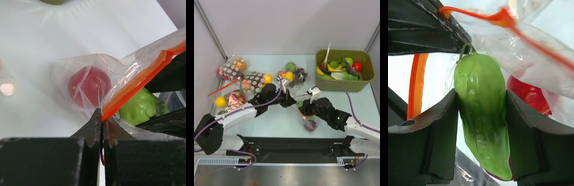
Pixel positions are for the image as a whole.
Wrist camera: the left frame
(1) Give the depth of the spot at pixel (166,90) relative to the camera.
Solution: 7.2 in
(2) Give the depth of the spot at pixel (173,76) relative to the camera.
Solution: 6.7 in
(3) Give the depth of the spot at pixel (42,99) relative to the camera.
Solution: 11.2 in
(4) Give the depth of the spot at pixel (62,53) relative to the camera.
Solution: 12.7 in
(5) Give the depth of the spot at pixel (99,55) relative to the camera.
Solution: 13.9 in
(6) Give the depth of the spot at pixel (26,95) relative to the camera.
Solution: 10.8 in
